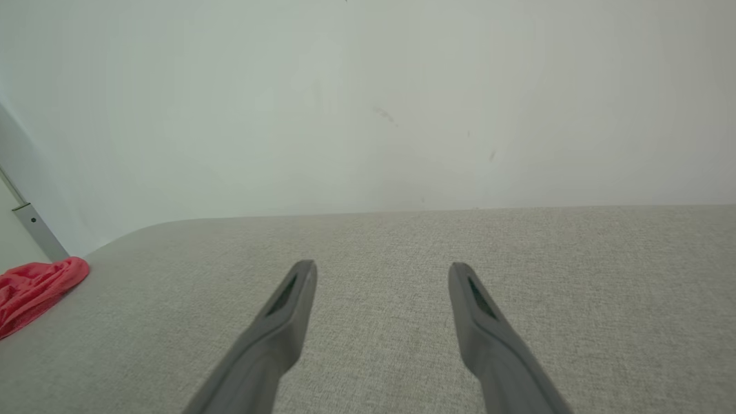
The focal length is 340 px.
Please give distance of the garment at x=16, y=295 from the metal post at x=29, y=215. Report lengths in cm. Approximately 79.3 centimetres.
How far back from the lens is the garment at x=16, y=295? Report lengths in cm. Approximately 34.4 centimetres.
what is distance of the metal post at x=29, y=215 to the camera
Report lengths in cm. Approximately 91.5 centimetres.
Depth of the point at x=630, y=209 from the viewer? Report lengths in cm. Approximately 28.4 centimetres.
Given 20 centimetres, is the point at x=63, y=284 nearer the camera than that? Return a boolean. False
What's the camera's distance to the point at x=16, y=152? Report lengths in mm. Approximately 999 millimetres.
